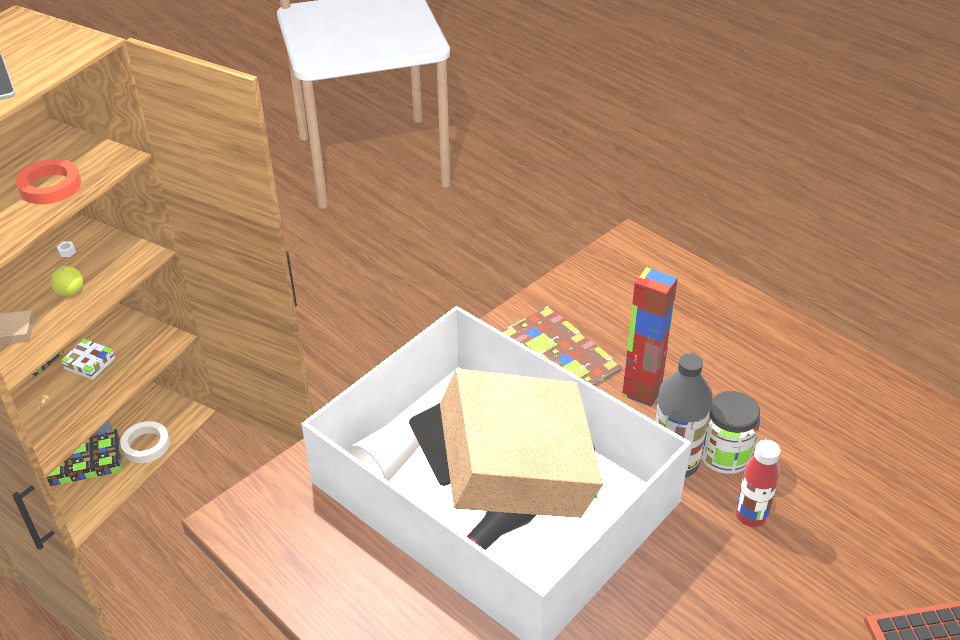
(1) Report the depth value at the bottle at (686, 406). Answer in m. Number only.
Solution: 1.4
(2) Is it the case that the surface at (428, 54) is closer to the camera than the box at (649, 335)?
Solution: No.
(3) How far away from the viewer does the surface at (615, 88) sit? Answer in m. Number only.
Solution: 3.8
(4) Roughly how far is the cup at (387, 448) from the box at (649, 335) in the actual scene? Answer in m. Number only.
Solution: 0.4
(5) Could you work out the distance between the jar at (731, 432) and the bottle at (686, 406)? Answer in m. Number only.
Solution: 0.1
